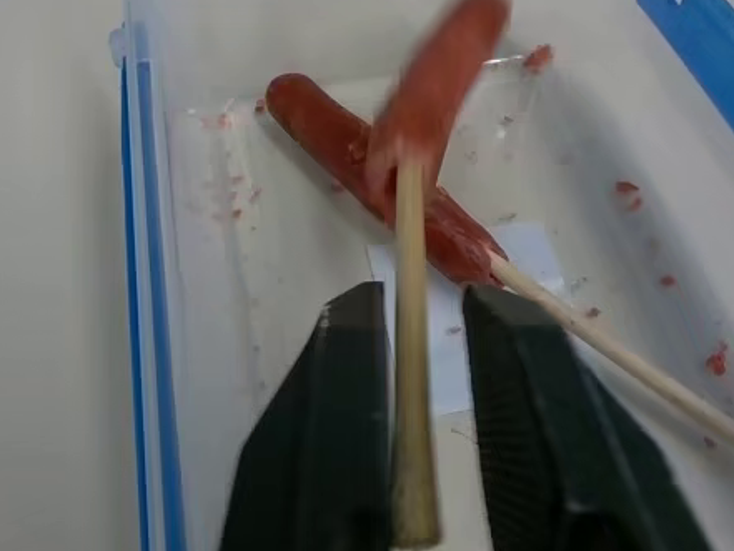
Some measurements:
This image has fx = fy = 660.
1. Under 8.1 cm from the camera, point x=80, y=441?
a: Yes b: No
b
2. Calculate the distance from the blurred sausage at x=443, y=69 to point x=80, y=441.
a: 13 cm b: 26 cm c: 52 cm d: 7 cm
a
3. From the camera, how far is point x=663, y=242?
a: 19 cm b: 12 cm c: 7 cm
a
4. What's the camera depth reading for the blurred sausage at x=443, y=69?
a: 34 cm b: 64 cm c: 18 cm d: 122 cm
c
5. distance camera point x=238, y=287
a: 2 cm b: 9 cm c: 19 cm d: 5 cm
c
6. In three-dimensional space, how far apart are point x=663, y=242 and point x=238, y=287?
a: 6 cm b: 12 cm c: 26 cm d: 3 cm
b
